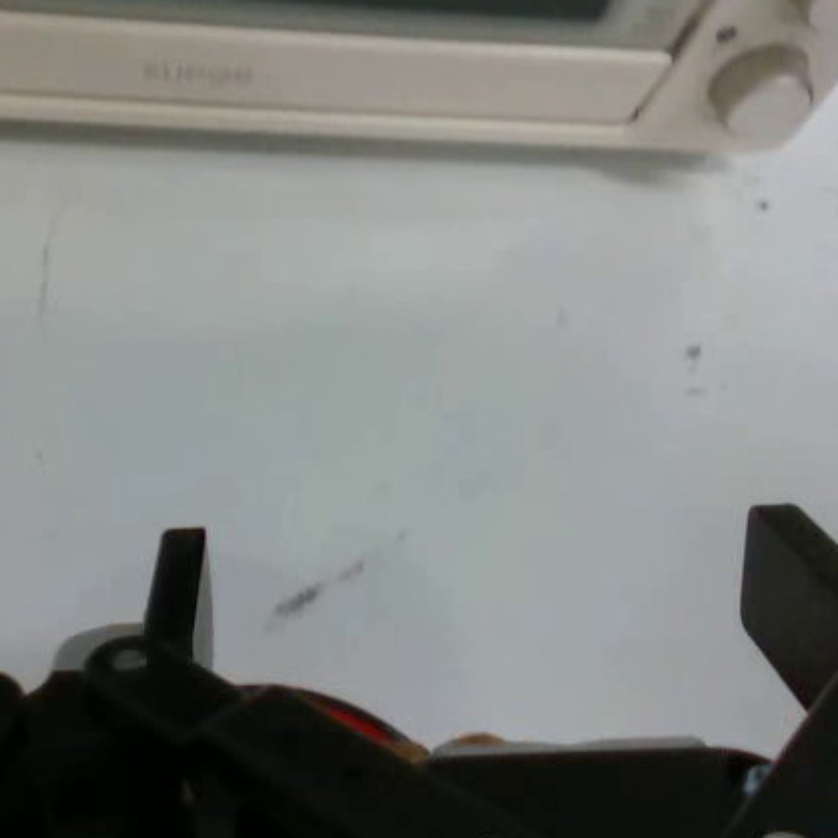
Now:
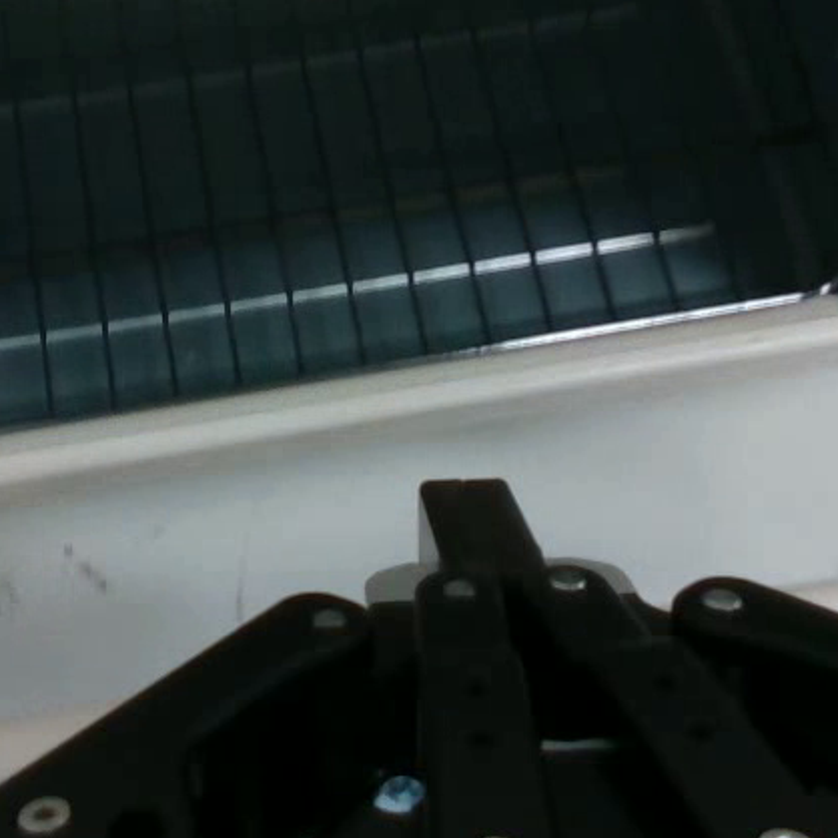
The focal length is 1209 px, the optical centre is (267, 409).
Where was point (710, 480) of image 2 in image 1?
[465, 233]
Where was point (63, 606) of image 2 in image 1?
out of view
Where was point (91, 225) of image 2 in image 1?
out of view
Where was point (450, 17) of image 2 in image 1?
out of view
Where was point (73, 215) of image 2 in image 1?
out of view
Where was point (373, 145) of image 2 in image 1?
out of view
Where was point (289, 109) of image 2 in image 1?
out of view
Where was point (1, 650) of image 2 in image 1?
out of view
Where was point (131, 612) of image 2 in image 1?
out of view
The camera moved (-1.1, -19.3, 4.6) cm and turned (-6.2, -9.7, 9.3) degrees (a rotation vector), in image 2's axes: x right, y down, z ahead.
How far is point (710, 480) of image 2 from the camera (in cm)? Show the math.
In image 1: (465, 233)
Lens distortion: small
Corrected for the turn = (465, 233) rotated by (6.2, 9.7, -9.3) degrees = (645, 37)
Shift in y = 37 - 480 = -443 px
Pixels from centre = 37 - 409 = -372 px
Depth = (focal length * move down - pixels from centre * move ahead) / shift = (1209 * (-19.3) - (-372) * 4.6) / (-443) = (-23333.7 - (-1711.2)) / (-443) = -21622.5 / (-443) = 48.8 cm
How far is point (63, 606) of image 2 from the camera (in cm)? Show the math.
In image 1: out of view, so can't triangulate
Depth by eye: about 48.4 cm
